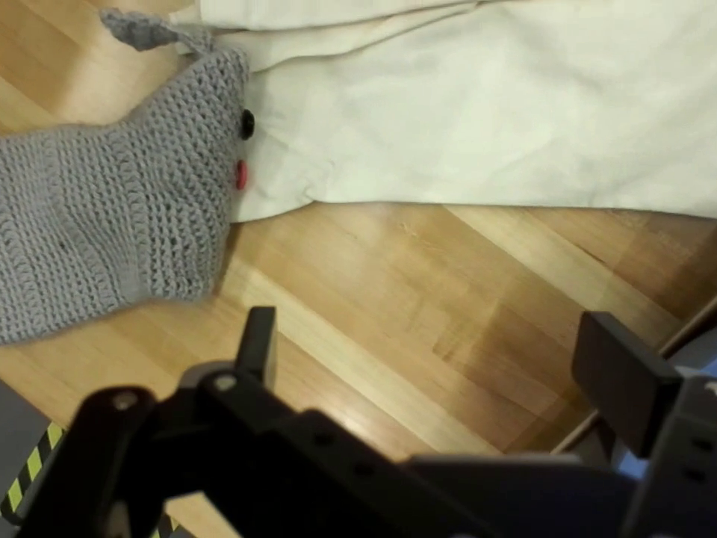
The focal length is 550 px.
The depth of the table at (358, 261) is 363 millimeters.
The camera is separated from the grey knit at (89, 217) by 367 millimeters.
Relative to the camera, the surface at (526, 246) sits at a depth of 346 millimeters.
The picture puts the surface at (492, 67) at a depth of 334 millimeters.
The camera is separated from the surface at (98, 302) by 390 millimeters.
